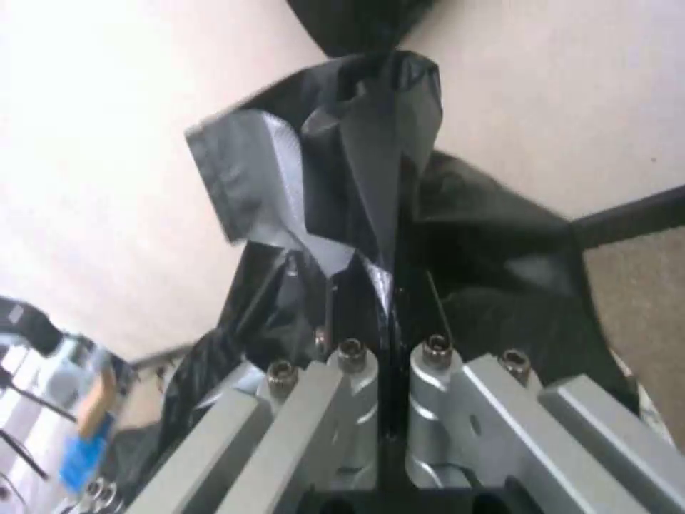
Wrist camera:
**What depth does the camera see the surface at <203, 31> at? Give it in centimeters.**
~44.5 centimeters

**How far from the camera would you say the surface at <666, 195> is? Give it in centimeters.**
~47.3 centimeters

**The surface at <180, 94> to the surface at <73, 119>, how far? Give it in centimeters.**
~22.6 centimeters

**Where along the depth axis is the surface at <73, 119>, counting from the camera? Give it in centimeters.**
~58.3 centimeters

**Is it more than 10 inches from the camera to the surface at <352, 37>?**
yes

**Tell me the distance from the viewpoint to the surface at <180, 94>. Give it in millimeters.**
~515 millimeters

